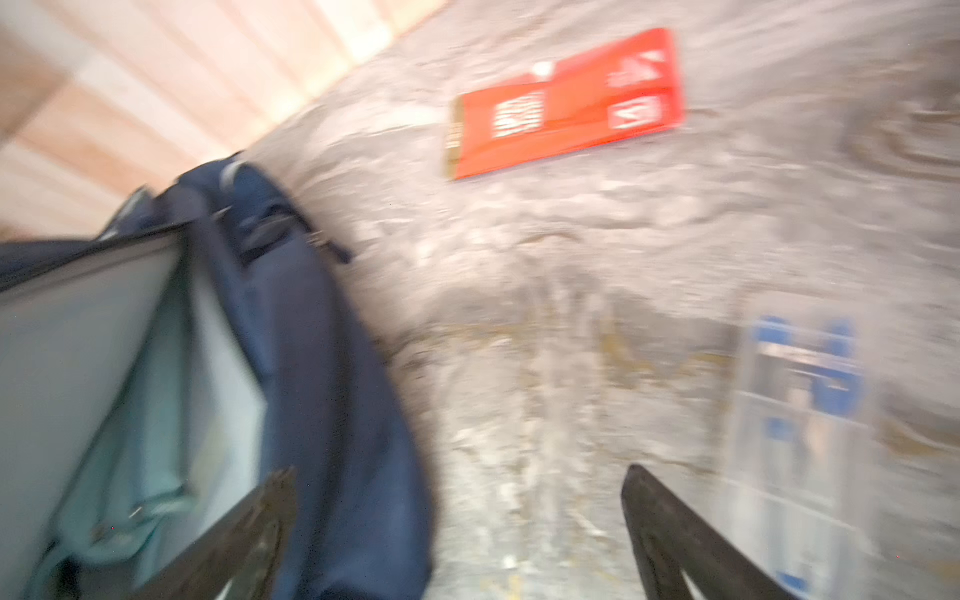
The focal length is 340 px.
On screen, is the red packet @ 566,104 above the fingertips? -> yes
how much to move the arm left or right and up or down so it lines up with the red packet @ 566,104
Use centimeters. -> right 8.2 / up 9.3
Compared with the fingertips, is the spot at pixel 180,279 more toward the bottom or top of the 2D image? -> top
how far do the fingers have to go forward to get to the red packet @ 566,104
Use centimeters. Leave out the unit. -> 21.0
